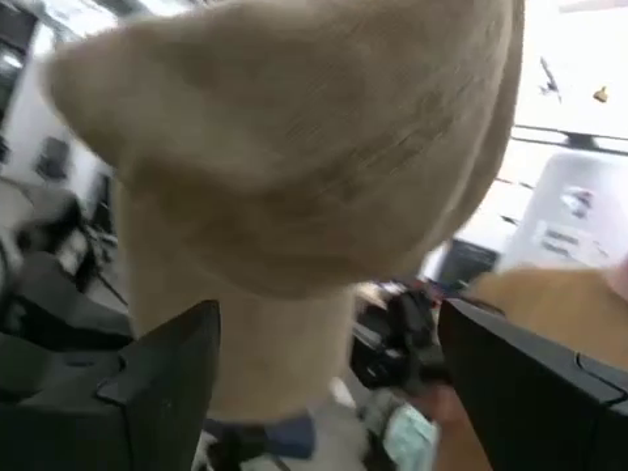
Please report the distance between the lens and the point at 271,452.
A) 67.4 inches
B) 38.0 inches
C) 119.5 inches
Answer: A
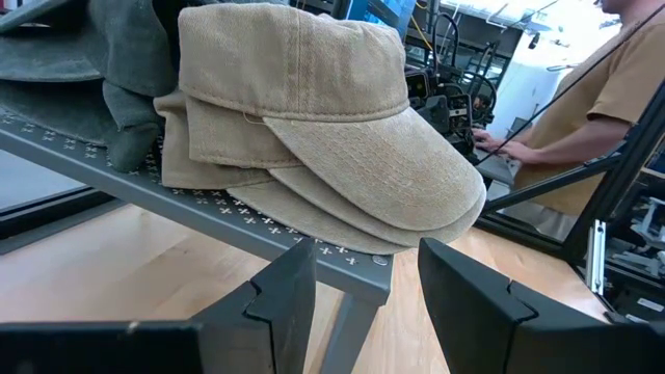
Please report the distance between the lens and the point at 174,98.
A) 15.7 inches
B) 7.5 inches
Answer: B
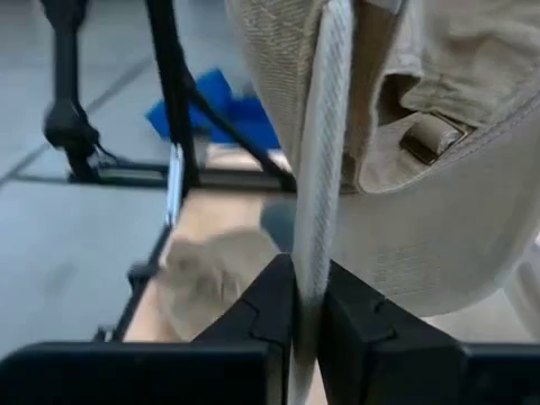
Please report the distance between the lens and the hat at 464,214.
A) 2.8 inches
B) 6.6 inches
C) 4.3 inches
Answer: B
